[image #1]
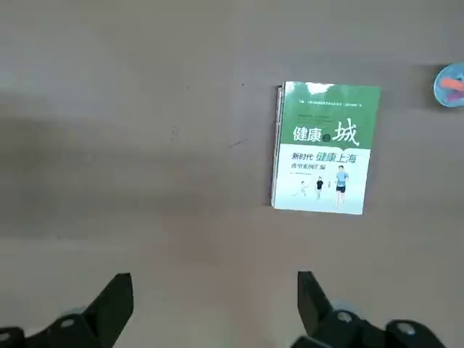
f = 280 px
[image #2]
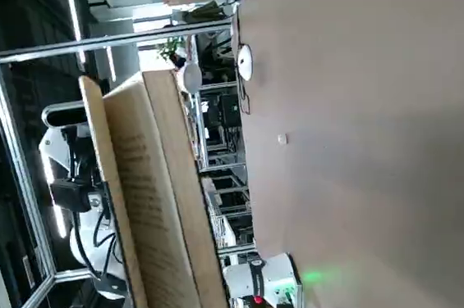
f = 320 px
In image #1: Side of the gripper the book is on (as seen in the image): right
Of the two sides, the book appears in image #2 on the left.
